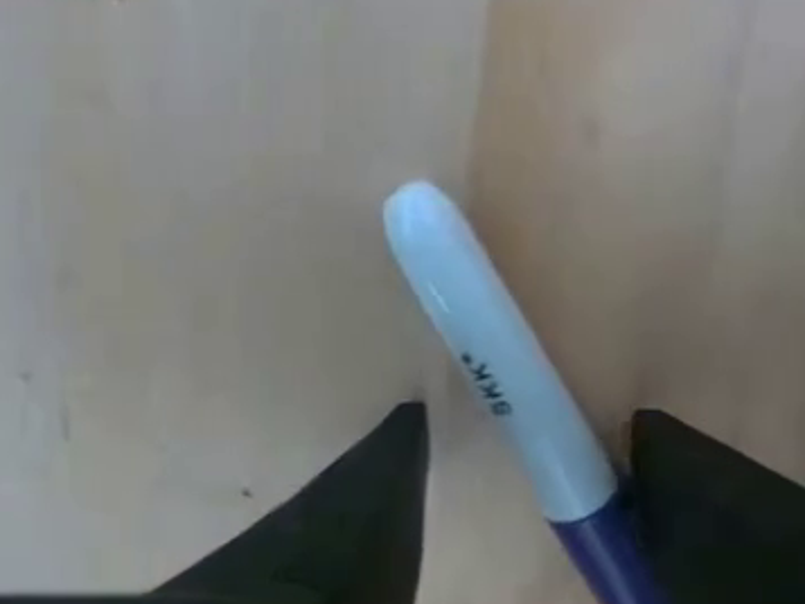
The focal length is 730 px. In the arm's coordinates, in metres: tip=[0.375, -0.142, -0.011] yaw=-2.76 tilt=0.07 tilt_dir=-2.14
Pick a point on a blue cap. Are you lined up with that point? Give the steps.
Blue cap: at (621, 553)
Where the gripper would land: (529, 431)
Gap right in the picture ≈ 0.010 m
Gap up in the picture ≈ -0.009 m
Picture right, in the arm's axes = (cos(yaw), sin(yaw)) = (cos(-2.76), sin(-2.76)) = (-0.928, -0.372)
Picture up, in the arm's axes = (-sin(yaw), cos(yaw)) = (0.372, -0.928)
Move = gap right * picture right + gap up * picture up = 0.010 * (-0.928, -0.372) + (-0.009) * (0.372, -0.928) = (-0.013, 0.005) m
Target = tip + move = (0.375, -0.142) + (-0.013, 0.005) = (0.362, -0.137) m
Distance to move = sqrt((-0.013)^2 + 0.005^2) = 0.014 m
Lined up (within 0.02 m)? 0.014 < 0.02, so yes
